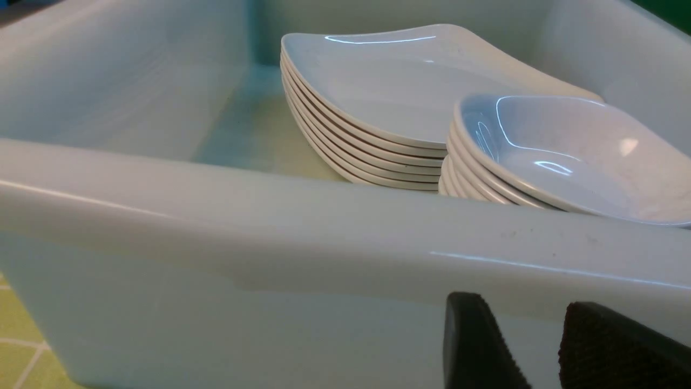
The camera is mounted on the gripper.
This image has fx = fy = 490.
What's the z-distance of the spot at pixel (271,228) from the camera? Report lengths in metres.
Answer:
The spot at pixel (271,228) lies at roughly 0.12 m from the camera.
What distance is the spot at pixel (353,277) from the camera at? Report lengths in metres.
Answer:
From the lens, the spot at pixel (353,277) is about 0.13 m away.
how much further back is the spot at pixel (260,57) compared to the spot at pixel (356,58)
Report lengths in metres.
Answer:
Taking the spot at pixel (356,58) as the reference, the spot at pixel (260,57) is farther away by 0.10 m.
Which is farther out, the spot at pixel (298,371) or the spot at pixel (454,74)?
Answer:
When the spot at pixel (298,371) and the spot at pixel (454,74) are compared by camera distance, the farther is the spot at pixel (454,74).
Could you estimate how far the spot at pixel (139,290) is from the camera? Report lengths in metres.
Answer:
Seen from the camera, the spot at pixel (139,290) lies at a depth of 0.17 m.
